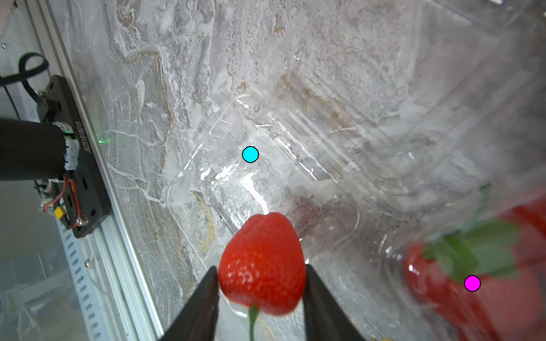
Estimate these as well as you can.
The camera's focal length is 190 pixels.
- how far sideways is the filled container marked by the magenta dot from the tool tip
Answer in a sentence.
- The left/right gap between the gripper fingers and the filled container marked by the magenta dot measures 3.0 inches to the right.
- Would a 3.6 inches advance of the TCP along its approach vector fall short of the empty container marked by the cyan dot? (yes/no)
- no
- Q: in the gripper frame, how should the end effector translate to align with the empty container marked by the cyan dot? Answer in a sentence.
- Depth aside, aligning with the empty container marked by the cyan dot needs a move of 0.4 inches to the left and 1.2 inches up.
